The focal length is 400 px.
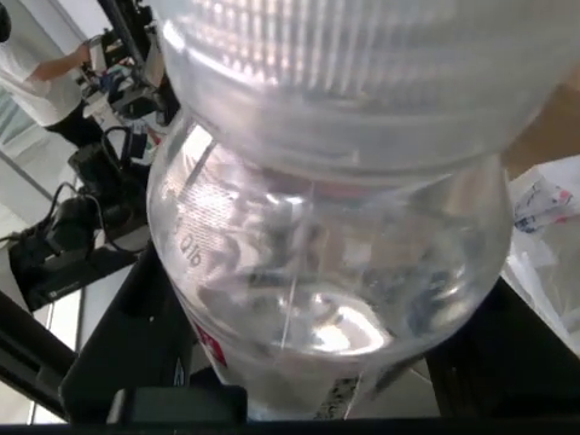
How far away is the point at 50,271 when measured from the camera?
574 millimetres

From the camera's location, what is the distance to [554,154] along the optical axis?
2.390 feet

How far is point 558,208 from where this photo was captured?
63.7 cm

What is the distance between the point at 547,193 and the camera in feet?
2.12

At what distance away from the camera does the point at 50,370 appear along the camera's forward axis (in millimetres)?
289

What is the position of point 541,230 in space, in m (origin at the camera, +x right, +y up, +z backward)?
(0.388, -0.020, -0.637)

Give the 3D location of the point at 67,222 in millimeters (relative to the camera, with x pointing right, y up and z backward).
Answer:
(-323, -8, -551)

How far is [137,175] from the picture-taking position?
57.0 centimetres

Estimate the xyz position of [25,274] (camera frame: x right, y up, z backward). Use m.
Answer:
(-0.399, -0.087, -0.568)

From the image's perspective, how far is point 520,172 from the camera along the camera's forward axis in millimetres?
730

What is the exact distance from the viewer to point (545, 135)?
76.8cm

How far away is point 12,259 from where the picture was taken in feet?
1.84

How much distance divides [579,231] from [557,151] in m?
0.19
